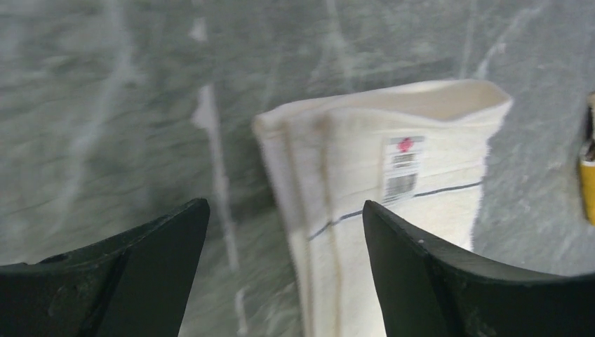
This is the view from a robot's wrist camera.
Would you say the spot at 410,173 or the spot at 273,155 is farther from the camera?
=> spot at 410,173
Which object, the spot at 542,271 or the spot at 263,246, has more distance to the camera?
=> spot at 542,271
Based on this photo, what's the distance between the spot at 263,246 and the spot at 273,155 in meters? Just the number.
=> 0.055
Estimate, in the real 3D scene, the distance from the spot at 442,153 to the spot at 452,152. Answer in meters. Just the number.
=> 0.010
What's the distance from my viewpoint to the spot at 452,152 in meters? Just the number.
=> 0.204
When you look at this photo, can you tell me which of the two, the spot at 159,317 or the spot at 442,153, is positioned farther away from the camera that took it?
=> spot at 442,153
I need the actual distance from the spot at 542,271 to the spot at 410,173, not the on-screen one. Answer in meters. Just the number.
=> 0.342
